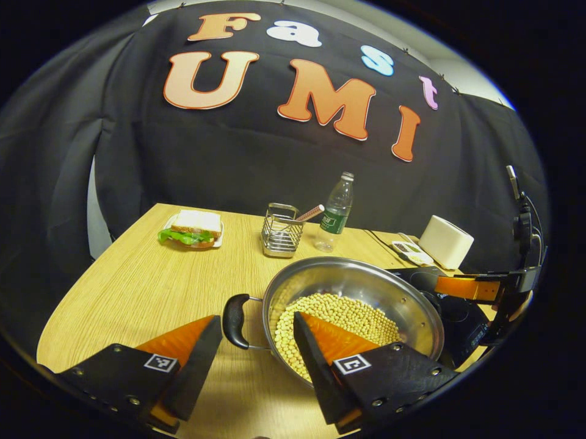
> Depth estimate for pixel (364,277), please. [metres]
approximately 0.308 m
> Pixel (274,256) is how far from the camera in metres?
approximately 0.419 m
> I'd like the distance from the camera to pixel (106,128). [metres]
approximately 0.393 m
